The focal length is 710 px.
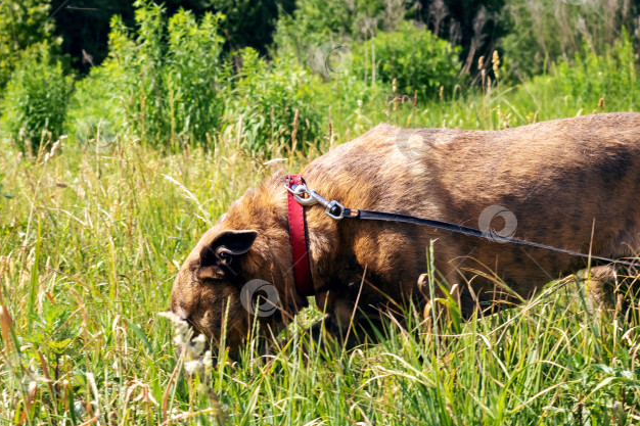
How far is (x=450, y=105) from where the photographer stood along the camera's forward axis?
8878 millimetres

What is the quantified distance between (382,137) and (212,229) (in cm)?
96

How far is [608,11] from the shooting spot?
32.9 feet

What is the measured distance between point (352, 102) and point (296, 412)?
6876 mm

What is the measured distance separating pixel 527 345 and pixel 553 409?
0.47 meters

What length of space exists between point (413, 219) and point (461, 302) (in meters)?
0.54

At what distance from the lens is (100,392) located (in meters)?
2.78

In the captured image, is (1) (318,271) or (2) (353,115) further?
(2) (353,115)

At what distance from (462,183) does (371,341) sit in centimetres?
84

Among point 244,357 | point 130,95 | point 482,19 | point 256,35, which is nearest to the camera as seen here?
point 244,357

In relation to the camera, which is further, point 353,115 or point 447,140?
point 353,115

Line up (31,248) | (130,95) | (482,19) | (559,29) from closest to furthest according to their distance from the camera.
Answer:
(31,248)
(130,95)
(559,29)
(482,19)

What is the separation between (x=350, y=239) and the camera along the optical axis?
321 centimetres

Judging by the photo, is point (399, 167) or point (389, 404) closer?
point (389, 404)

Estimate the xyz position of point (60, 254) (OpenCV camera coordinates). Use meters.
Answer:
(-1.50, 0.24, 4.10)

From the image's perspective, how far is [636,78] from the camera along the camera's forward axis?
28.1ft

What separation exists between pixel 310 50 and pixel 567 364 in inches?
508

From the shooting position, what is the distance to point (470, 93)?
9159 millimetres

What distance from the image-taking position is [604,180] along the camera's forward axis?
130 inches

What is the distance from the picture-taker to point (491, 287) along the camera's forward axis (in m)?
3.36

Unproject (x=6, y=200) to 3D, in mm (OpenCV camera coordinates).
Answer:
(-2290, -89, 5202)

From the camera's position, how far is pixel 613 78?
840 centimetres

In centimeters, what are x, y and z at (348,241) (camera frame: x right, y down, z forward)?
(13, 13, 322)
